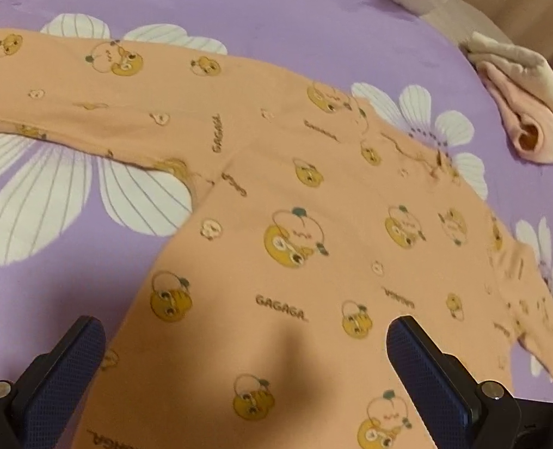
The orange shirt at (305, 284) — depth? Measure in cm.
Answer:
20.2 cm
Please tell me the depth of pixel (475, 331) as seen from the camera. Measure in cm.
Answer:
25.7 cm
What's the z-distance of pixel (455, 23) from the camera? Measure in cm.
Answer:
60.7 cm
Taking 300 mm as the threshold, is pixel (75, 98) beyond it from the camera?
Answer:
No
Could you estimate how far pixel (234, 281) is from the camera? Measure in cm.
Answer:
18.1 cm
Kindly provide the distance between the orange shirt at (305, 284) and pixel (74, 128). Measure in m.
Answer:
0.174 m
